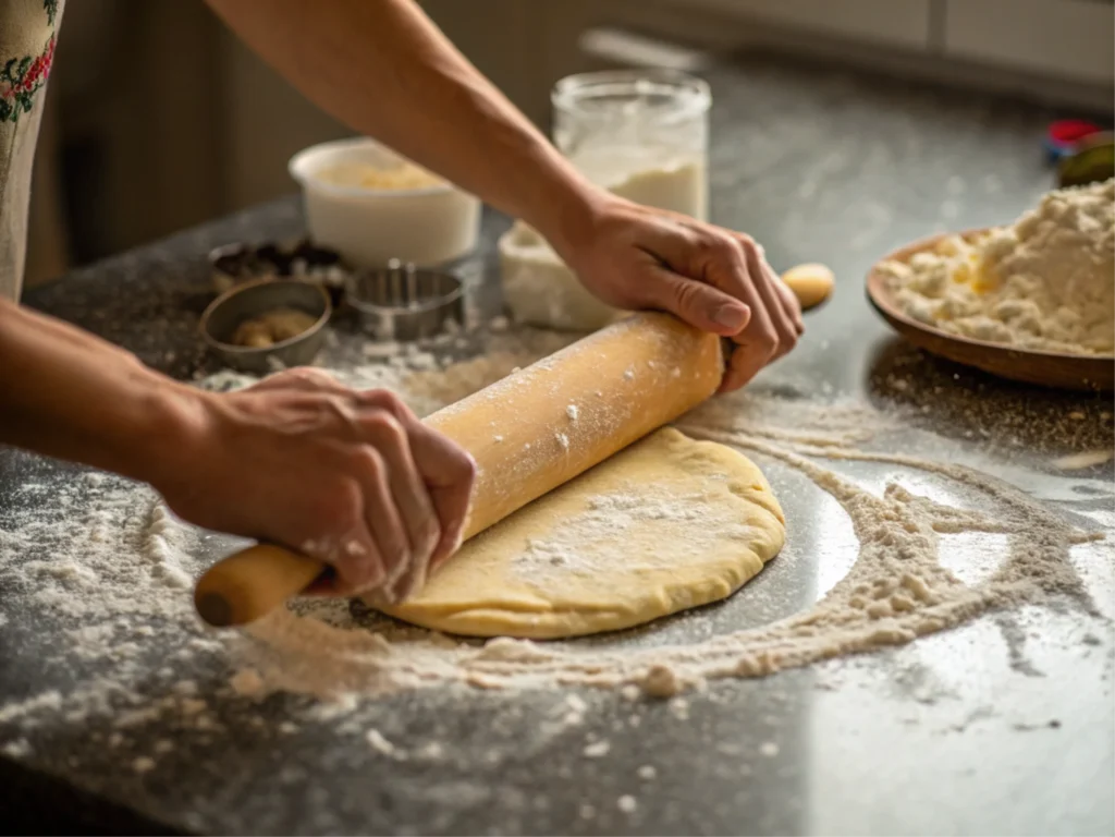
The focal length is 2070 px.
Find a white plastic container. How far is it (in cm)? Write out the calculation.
Location: (382, 206)
Opposite edges: (289, 169), (476, 240)
Apparent span = √((476 - 289)² + (240 - 169)²) = 200 px
Actual span ≈ 13.5 cm
Distance from the camera = focal length × actual span / apparent span = 2070 × 13.5 / 200 = 139.7 cm
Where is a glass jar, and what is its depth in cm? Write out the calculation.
Location: (638, 135)
Opposite edges: (555, 85), (707, 177)
Apparent span = √((707 - 555)² + (177 - 85)²) = 178 px
Actual span ≈ 11.8 cm
Distance from the camera = focal length × actual span / apparent span = 2070 × 11.8 / 178 = 137.2 cm
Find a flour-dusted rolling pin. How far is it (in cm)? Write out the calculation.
Location: (524, 439)
Opposite edges: (198, 609), (815, 279)
Apparent span = √((815 - 198)² + (609 - 279)²) = 700 px
Actual span ≈ 37.4 cm
Distance from the camera = focal length × actual span / apparent span = 2070 × 37.4 / 700 = 110.6 cm
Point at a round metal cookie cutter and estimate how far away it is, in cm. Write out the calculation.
Location: (405, 300)
Opposite edges: (346, 295), (464, 305)
Apparent span = √((464 - 346)² + (305 - 295)²) = 118 px
Actual span ≈ 7.6 cm
Distance from the camera = focal length × actual span / apparent span = 2070 × 7.6 / 118 = 133.3 cm
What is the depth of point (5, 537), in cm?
109.3
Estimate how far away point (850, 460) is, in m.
1.159
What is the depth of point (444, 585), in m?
1.036
